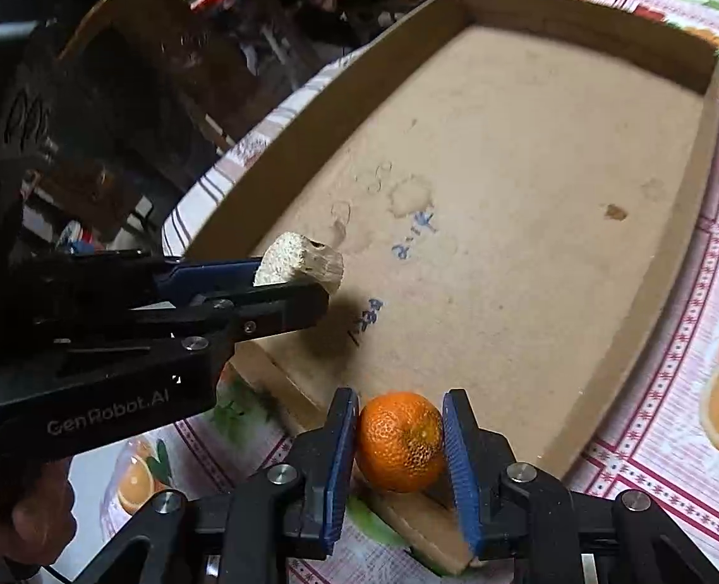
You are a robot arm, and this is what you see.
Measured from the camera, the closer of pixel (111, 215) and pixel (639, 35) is pixel (639, 35).
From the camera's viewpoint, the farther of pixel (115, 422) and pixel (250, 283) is pixel (250, 283).
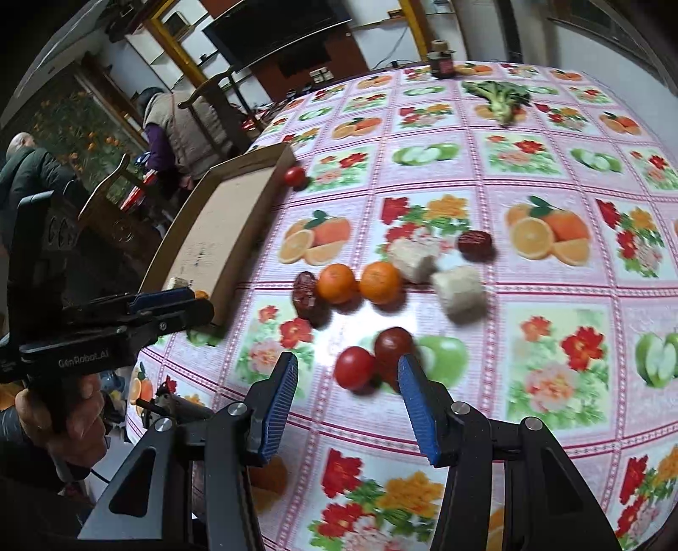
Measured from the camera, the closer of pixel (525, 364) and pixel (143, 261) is pixel (525, 364).
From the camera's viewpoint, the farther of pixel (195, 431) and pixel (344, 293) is pixel (344, 293).
